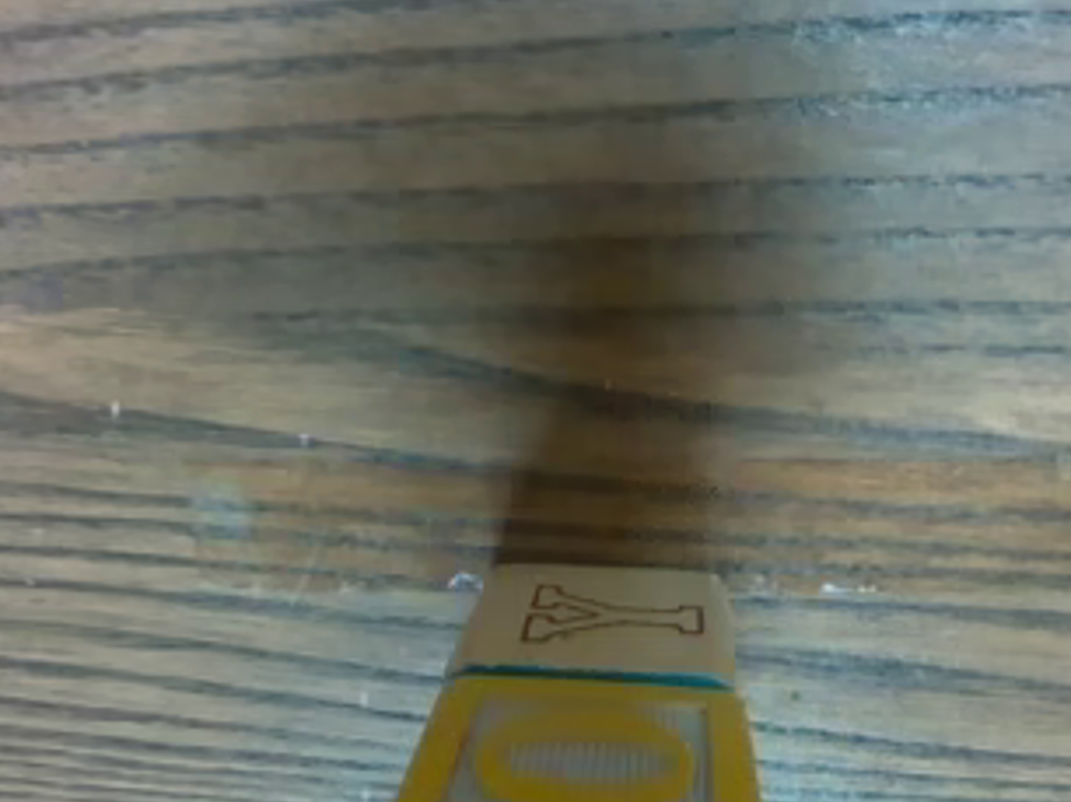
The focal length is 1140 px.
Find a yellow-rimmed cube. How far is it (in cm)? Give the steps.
Location: (579, 779)
Opposite edges: (409, 781), (759, 788)
Apparent size = sqrt((759 - 409)^2 + (788 - 781)^2) = 350 px
Physical size: about 2.8 cm
Depth = focal length * physical size / apparent size = 1140 * 2.8 / 350 = 9.1 cm
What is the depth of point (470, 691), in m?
0.107
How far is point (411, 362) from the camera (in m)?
0.138
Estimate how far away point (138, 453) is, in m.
0.143
